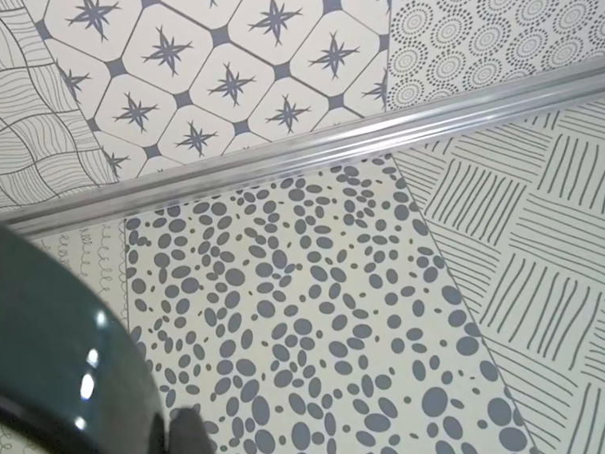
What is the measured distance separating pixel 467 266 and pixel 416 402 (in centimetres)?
14.1

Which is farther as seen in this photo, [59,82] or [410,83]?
[410,83]

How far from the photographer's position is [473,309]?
1.964 feet

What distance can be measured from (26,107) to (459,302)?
477 mm

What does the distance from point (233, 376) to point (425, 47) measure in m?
0.38

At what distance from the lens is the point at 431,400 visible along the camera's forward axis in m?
0.56

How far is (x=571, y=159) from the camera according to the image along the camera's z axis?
68.0 centimetres

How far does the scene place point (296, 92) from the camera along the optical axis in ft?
2.04

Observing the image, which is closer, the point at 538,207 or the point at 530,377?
the point at 530,377

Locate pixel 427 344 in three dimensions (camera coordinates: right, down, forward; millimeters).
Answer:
(105, 97, 583)

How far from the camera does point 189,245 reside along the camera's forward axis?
65.3 centimetres

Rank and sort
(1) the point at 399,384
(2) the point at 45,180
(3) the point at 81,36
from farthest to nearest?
(2) the point at 45,180, (1) the point at 399,384, (3) the point at 81,36

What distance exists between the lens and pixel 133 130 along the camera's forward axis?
0.60m

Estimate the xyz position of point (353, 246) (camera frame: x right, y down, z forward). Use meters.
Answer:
(0.047, 0.016, 0.641)

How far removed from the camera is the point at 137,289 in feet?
2.05

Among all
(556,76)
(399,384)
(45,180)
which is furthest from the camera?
(556,76)

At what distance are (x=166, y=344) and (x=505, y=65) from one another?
0.48m

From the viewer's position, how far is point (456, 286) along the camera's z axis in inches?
24.06

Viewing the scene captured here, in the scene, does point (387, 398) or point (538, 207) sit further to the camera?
point (538, 207)

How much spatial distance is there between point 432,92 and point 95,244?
44.4 cm

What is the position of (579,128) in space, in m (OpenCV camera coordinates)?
(0.291, -0.110, 0.701)

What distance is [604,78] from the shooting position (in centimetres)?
70.1

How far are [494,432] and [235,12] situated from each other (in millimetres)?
407
